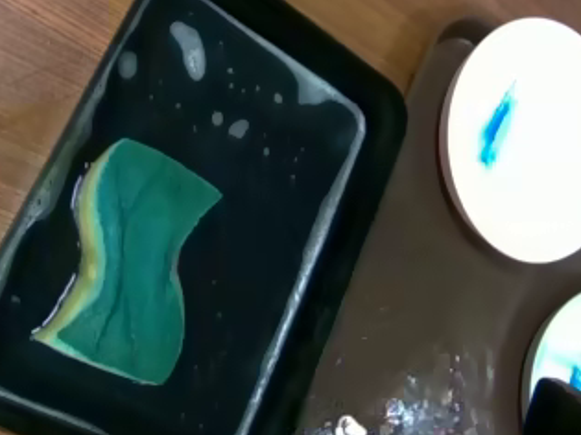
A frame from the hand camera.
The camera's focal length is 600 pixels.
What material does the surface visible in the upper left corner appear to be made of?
Wood
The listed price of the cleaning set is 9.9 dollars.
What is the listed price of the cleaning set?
9.9 dollars
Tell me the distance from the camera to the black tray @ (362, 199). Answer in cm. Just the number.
40.4
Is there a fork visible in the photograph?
No, there is no fork visible in the photograph.
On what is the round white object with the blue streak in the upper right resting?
A brown tray
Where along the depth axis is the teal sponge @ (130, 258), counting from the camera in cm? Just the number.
32.2
